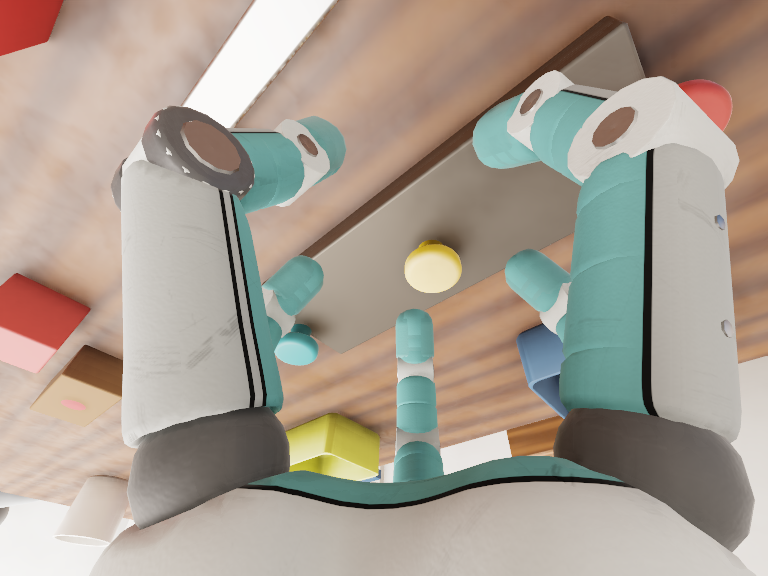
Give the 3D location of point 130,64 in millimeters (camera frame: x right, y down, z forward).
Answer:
(-127, -112, 179)

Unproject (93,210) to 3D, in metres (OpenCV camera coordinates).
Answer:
(-0.195, -0.052, 0.241)

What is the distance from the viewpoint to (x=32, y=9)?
148mm

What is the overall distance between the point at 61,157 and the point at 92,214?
0.040m

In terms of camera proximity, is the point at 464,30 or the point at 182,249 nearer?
the point at 182,249

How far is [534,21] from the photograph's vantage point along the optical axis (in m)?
0.161

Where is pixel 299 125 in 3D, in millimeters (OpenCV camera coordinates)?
(-22, -43, 94)

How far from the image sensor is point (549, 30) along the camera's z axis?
164 millimetres

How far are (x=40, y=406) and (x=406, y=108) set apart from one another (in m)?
0.465

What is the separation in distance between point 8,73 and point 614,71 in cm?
29.5

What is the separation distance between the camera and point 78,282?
0.953ft

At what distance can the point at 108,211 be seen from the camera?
241mm

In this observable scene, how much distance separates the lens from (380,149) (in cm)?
20.5

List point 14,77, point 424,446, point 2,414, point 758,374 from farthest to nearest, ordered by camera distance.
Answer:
1. point 758,374
2. point 2,414
3. point 14,77
4. point 424,446

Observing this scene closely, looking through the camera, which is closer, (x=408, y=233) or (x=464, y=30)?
(x=464, y=30)

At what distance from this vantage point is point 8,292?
0.274 m

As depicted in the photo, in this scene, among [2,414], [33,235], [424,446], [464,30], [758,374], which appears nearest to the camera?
[424,446]

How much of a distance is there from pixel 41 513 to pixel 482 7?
5231 mm

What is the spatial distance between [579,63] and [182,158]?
17.1cm

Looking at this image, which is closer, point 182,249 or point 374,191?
point 182,249

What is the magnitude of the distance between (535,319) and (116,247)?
0.332 metres

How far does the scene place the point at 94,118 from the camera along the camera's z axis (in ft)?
0.650

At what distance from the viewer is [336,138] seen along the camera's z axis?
107 mm
